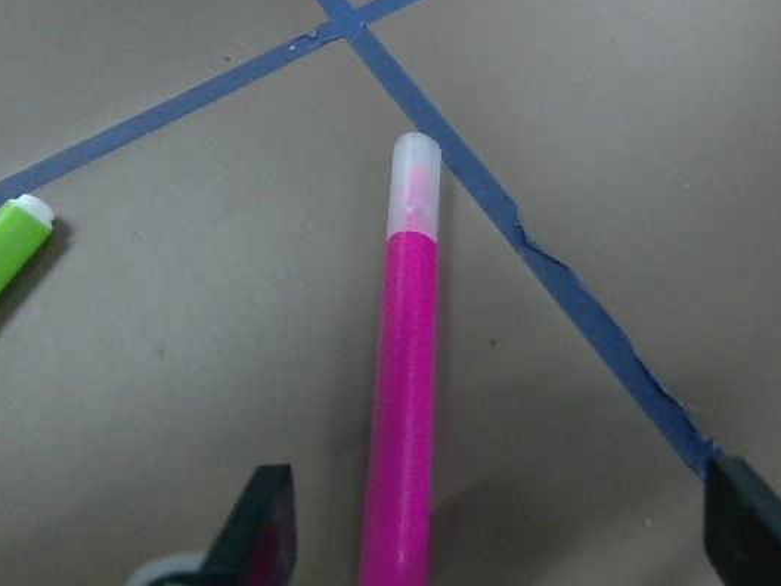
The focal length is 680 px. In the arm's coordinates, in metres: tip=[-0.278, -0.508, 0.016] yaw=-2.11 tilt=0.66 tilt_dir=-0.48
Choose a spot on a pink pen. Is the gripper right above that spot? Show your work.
Pink pen: pixel (393, 560)
Spot straight below the gripper: (496, 496)
Gap right in the picture ≈ -0.024 m
Gap up in the picture ≈ -0.014 m
Picture right, in the arm's axes = (cos(yaw), sin(yaw)) = (cos(-2.11), sin(-2.11)) = (-0.513, -0.858)
Picture up, in the arm's axes = (-sin(yaw), cos(yaw)) = (0.858, -0.513)
Move = gap right * picture right + gap up * picture up = -0.024 * (-0.513, -0.858) + (-0.014) * (0.858, -0.513) = (0.000, 0.028) m
New position = tip + move = (-0.278, -0.508) + (0.000, 0.028) = (-0.278, -0.480) m
Length of the move = sqrt(0.000^2 + 0.028^2) = 0.028 m
Lined up (within 0.02 m)? 0.028 >= 0.02, so no
